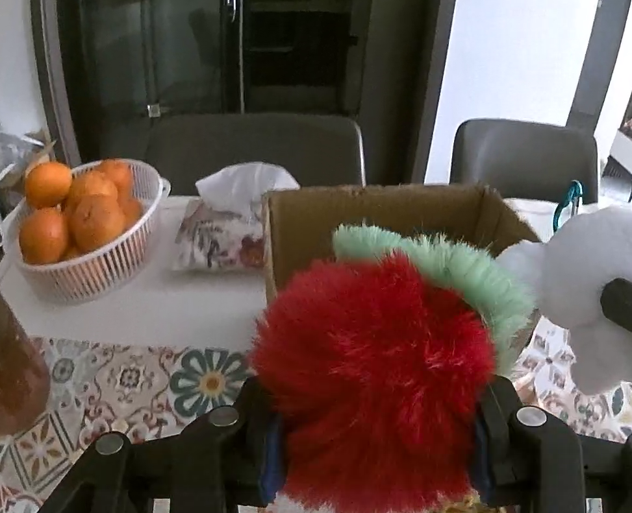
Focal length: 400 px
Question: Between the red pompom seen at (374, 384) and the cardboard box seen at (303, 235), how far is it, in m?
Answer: 0.317 meters.

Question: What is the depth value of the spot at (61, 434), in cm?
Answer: 31.8 centimeters.

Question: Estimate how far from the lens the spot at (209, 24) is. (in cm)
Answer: 123.6 centimeters.

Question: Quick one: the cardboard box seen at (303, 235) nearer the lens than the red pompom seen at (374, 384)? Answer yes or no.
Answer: No.

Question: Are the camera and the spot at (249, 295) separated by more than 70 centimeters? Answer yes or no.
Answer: No.

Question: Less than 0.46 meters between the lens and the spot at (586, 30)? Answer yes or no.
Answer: No.

